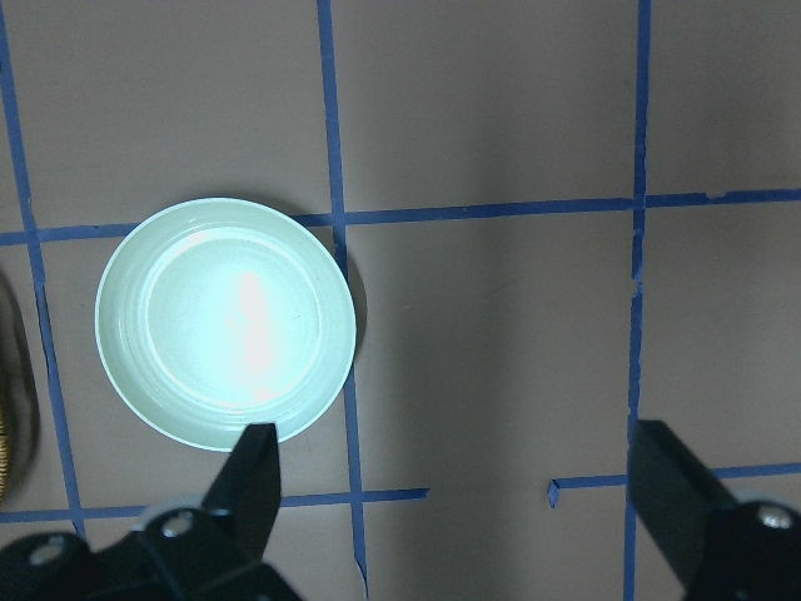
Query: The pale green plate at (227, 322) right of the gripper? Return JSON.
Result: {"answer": false}
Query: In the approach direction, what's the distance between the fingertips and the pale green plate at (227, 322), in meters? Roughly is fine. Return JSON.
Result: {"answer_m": 0.30}
